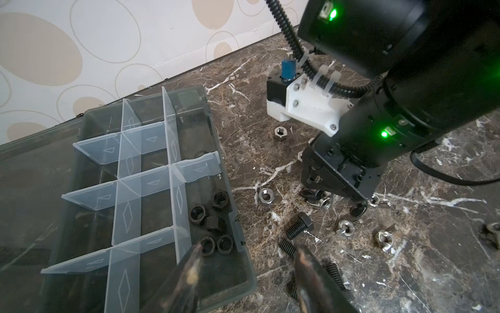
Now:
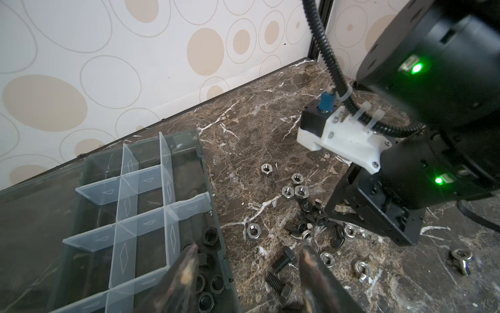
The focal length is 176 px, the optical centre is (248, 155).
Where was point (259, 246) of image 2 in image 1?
[272, 212]
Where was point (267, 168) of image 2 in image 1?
[281, 132]
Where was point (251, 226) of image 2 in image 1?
[264, 191]
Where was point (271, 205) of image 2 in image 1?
[285, 170]
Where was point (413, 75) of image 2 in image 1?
moved
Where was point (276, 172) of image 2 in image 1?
[290, 136]
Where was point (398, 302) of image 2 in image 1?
[422, 274]
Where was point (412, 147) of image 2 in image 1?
moved
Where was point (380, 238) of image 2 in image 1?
[404, 208]
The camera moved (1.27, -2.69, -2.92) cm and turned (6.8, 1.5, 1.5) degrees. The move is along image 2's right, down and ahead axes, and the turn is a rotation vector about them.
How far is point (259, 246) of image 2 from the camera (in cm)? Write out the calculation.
In image 1: (272, 212)
Lens distortion: small, but non-square pixels can throw off triangulation
Depth by eye ≈ 26.6 cm
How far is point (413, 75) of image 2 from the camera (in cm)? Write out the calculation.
In image 1: it moved, so can't triangulate
Depth by eye ≈ 9.5 cm
